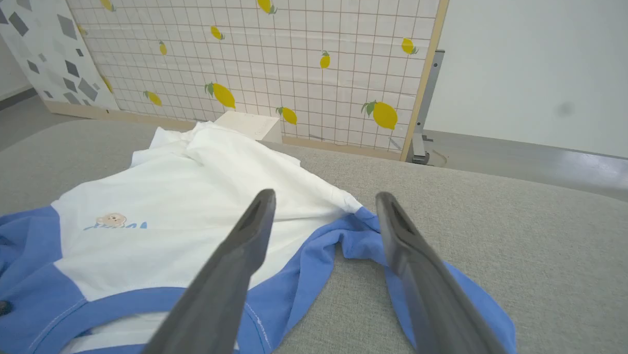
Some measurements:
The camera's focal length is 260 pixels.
Q1. So how far away from us is the lemon wall @ (244, 50) in this picture? Report lengths in cm. Leave out the unit.
A1. 80.6

Q2. For pixel (521, 67) and pixel (461, 157), which is farther from the camera?
A2. pixel (461, 157)

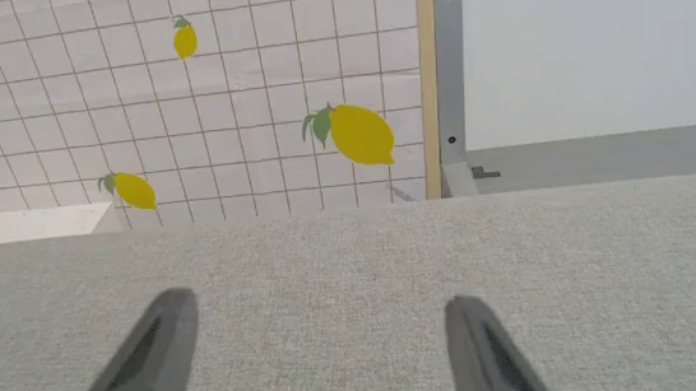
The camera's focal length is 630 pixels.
Q3. So how far away from us is the lemon-patterned panel @ (54, 52) in this picture? Report lengths in cm. Leave out the unit.
A3. 78.9

Q4. For pixel (162, 38) and pixel (13, 353), which is farther from the camera?
A4. pixel (162, 38)

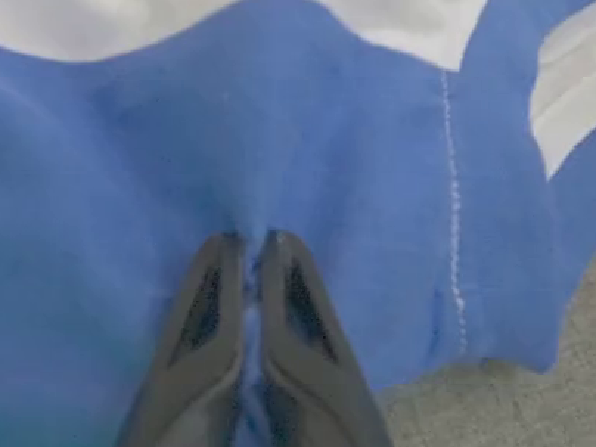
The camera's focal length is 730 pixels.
Q5. So how far away from us is pixel (539, 248) in this picture? Report lengths in cm. Leave out the unit.
A5. 13.9

Q6. For pixel (556, 158) and pixel (223, 226), which is farther from the camera?
A6. pixel (556, 158)

